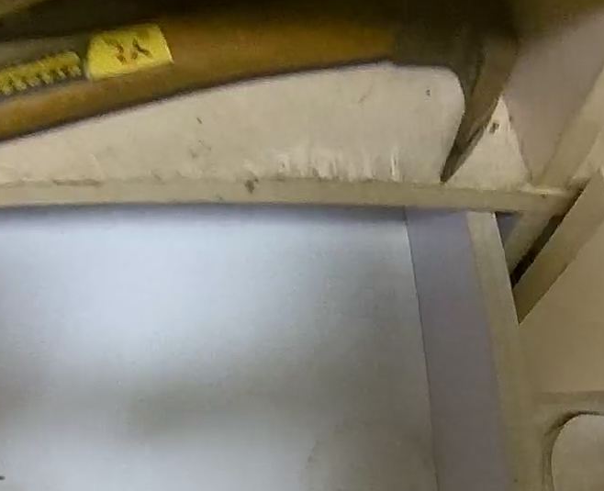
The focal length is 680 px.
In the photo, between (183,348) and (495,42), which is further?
(183,348)

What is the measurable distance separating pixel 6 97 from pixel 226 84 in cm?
7.6

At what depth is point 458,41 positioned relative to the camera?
241 mm

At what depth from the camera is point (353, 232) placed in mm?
314

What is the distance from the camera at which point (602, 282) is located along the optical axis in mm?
230

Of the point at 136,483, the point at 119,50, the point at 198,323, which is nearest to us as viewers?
the point at 119,50

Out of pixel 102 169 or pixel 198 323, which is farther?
pixel 198 323

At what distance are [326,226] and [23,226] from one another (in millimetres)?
139

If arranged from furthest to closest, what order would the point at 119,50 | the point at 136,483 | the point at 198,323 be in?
the point at 198,323, the point at 136,483, the point at 119,50

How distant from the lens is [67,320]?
0.28 m

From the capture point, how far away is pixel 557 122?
214mm

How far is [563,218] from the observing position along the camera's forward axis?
0.24 metres

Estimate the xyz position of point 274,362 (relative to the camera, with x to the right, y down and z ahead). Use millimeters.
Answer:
(-11, 47, 277)

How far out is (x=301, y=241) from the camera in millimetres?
308

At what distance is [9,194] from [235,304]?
0.11 meters

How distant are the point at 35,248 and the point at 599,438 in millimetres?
337

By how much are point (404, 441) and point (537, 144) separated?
0.13 m

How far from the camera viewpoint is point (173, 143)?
0.22 meters

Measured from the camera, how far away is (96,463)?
24.6cm

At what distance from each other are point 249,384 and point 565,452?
21.6cm

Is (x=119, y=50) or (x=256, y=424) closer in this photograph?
(x=119, y=50)

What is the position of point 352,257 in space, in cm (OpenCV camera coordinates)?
(2.2, 0.5, 30.7)

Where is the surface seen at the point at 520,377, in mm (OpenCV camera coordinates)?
(73, 41, 214)
